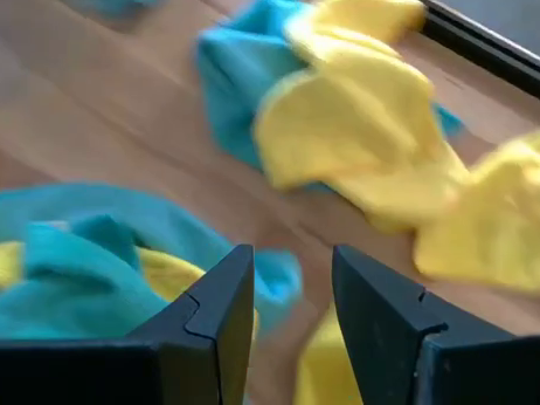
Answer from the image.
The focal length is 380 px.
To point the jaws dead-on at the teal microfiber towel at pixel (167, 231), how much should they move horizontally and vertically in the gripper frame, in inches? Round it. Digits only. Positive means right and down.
-3, 3
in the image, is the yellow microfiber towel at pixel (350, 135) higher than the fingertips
yes
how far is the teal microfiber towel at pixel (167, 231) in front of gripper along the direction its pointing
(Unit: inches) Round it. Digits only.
7
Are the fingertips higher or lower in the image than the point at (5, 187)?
lower
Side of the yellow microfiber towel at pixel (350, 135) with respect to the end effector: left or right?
right
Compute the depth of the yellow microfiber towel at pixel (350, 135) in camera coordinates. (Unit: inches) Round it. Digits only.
11
